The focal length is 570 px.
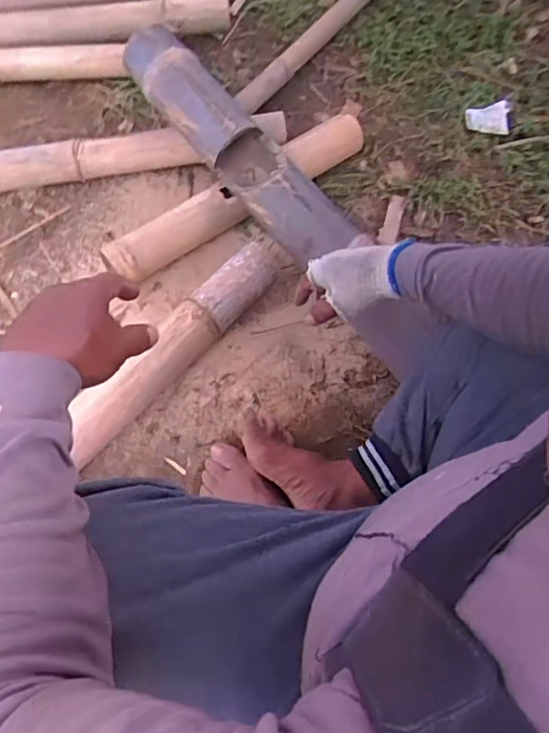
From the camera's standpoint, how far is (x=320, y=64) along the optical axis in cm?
112.9

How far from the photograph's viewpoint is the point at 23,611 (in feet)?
0.92

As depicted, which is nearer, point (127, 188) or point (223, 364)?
point (223, 364)

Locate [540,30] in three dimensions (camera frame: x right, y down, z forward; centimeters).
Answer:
(56.4, -71.3, 120.0)

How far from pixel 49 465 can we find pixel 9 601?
7.8cm

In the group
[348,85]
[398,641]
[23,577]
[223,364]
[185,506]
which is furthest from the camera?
[348,85]

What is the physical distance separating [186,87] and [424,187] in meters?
0.43

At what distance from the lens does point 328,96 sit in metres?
1.11

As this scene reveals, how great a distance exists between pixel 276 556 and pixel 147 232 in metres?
0.58

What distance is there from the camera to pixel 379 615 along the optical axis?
0.24m

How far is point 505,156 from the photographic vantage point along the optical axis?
1042 mm

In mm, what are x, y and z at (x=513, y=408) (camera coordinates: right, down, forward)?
(232, 40, 553)

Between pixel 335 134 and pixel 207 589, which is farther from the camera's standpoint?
pixel 335 134

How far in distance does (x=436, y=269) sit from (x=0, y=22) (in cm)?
99.1

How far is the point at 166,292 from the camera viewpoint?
0.89 m

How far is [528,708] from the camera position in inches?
6.07

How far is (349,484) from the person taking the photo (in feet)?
2.23

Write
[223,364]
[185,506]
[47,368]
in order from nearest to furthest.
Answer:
[47,368] < [185,506] < [223,364]

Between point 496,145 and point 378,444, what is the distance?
697 millimetres

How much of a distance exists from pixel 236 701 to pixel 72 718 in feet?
0.54

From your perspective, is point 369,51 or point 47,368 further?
point 369,51

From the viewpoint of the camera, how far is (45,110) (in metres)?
1.04

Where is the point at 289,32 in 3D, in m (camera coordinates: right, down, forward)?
(0.031, -0.695, 1.168)
